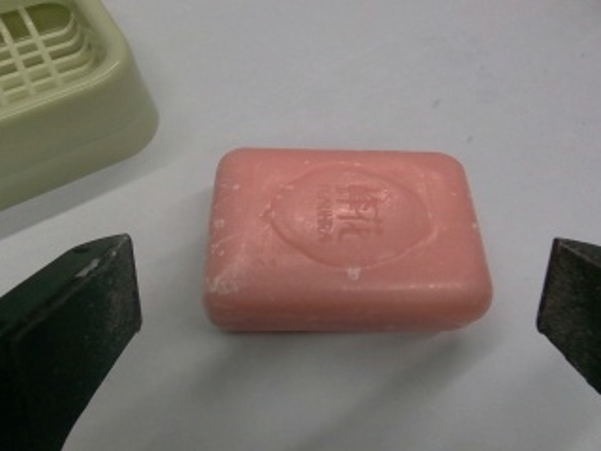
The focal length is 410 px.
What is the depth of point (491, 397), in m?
0.115
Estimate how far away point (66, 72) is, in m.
0.151
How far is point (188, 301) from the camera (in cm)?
12.5
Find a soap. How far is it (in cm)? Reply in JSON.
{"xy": [348, 241], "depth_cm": 10.6}
